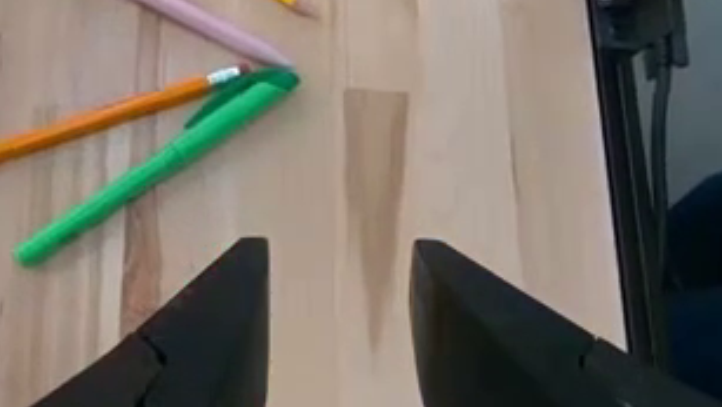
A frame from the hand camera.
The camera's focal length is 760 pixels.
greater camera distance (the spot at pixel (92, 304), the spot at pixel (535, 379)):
spot at pixel (92, 304)
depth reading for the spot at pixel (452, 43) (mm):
377
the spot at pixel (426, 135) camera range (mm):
363
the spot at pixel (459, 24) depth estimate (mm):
381
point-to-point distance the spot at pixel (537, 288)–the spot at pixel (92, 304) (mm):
200
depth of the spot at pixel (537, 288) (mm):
367
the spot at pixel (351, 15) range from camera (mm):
362
